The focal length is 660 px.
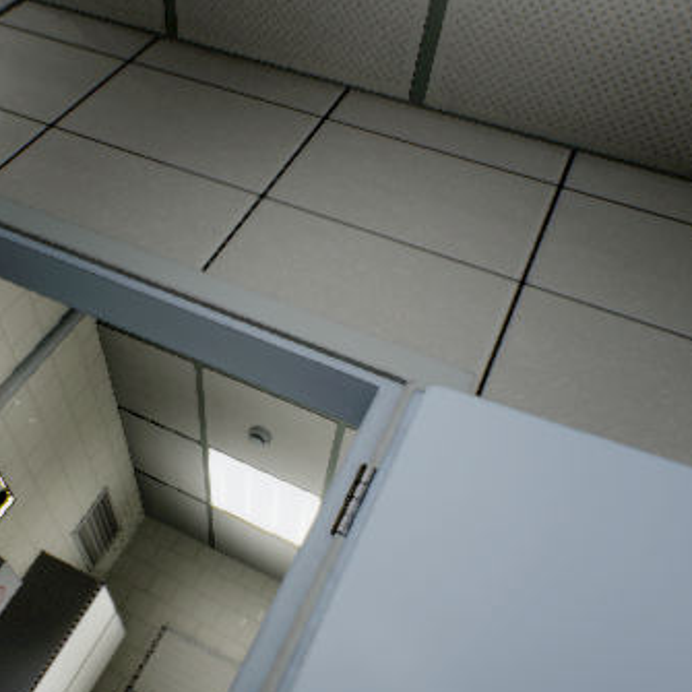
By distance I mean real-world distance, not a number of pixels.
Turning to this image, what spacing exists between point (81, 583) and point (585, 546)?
4184 mm

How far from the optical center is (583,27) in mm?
2170

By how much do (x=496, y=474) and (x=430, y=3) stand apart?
5.23ft

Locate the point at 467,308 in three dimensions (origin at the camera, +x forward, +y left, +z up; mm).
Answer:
(1888, -313, 90)

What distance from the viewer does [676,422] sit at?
1.72 m

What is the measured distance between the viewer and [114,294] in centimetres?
183

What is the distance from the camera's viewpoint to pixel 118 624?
16.8 ft

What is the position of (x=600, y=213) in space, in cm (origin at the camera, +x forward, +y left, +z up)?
(223, -75, 39)

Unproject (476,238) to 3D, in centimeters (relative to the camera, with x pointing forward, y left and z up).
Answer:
(209, -36, 31)

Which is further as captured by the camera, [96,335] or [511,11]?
[96,335]

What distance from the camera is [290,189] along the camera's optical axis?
2142 mm

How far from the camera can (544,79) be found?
230 centimetres

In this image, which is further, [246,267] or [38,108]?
[38,108]

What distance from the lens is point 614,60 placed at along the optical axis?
2.20m

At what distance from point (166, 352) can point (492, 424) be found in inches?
123

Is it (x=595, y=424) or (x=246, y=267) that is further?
(x=246, y=267)

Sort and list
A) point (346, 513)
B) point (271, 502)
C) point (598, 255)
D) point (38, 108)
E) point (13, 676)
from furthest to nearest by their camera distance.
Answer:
point (271, 502), point (13, 676), point (38, 108), point (598, 255), point (346, 513)

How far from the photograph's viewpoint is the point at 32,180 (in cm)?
203

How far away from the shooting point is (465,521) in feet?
4.37

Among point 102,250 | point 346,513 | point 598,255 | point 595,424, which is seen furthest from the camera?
point 598,255

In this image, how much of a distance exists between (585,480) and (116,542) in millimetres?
5585

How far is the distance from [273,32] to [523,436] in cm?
179

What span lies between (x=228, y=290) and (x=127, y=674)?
5.13 metres
